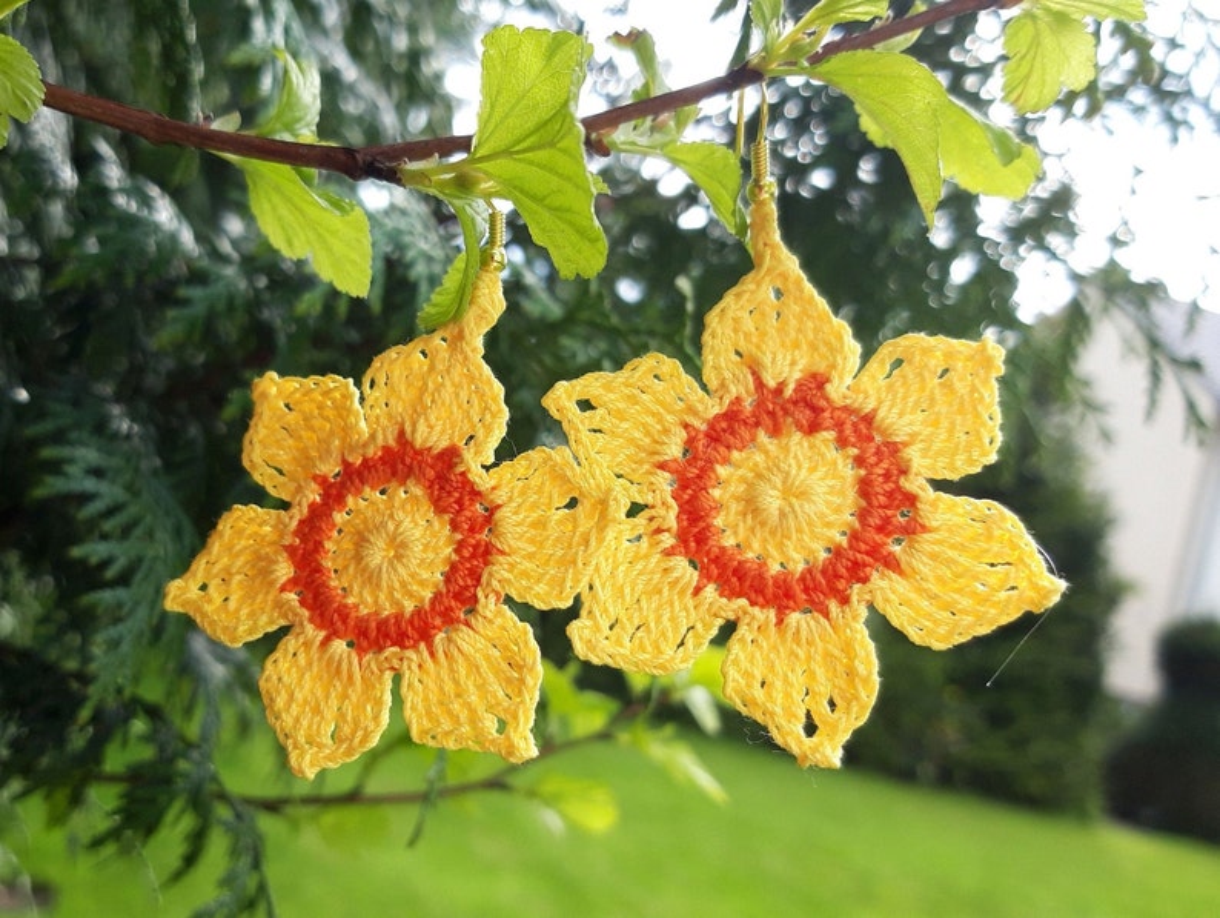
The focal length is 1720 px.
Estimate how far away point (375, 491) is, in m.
0.208
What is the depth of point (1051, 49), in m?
0.206
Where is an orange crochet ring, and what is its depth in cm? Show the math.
Pixel: (838, 562)
Endpoints: (659, 466), (921, 525)
Size in the image = sqrt((921 - 659)**2 + (525 - 466)**2) = 269 px
Physical size ~ 3.2 cm
Depth = focal length * physical size / size in the image = 1720 * 3.2 / 269 = 20.5 cm
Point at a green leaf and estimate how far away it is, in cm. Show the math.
Pixel: (540, 140)
Endpoints: (512, 26), (570, 276)
Size in the image = sqrt((570 - 512)**2 + (276 - 26)**2) = 257 px
Physical size ~ 2.7 cm
Depth = focal length * physical size / size in the image = 1720 * 2.7 / 257 = 18.1 cm
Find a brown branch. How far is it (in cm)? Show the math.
Pixel: (444, 789)
Endpoints: (235, 798), (647, 709)
Size in the image = sqrt((647 - 235)**2 + (798 - 709)**2) = 422 px
Physical size ~ 8.2 cm
Depth = focal length * physical size / size in the image = 1720 * 8.2 / 422 = 33.4 cm
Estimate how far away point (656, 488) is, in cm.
20.3
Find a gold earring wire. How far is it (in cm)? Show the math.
Pixel: (761, 156)
Endpoints: (761, 197), (764, 83)
Size in the image = sqrt((764 - 761)**2 + (197 - 83)**2) = 114 px
Physical size ~ 1.4 cm
Depth = focal length * physical size / size in the image = 1720 * 1.4 / 114 = 21.1 cm
